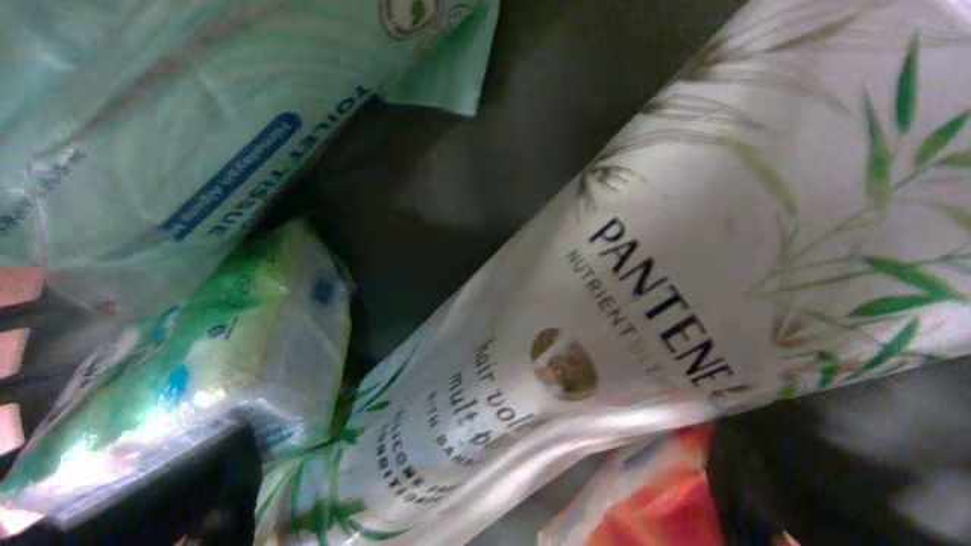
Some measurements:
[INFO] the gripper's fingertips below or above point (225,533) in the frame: Above.
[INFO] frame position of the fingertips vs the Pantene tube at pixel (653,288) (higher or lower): Lower.
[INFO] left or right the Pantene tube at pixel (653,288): Right.
